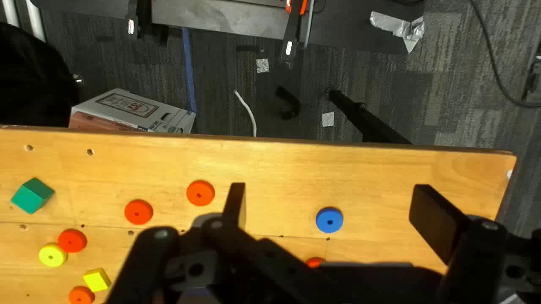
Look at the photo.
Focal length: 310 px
Prompt: Would you mind estimating how wide the blue disc is in cm? Return JSON.
Response: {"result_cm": 3.8}

Prompt: Tell me how far into the scene the blue disc sits, measured from the camera. I need it in cm. Return JSON.
Response: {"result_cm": 43.0}

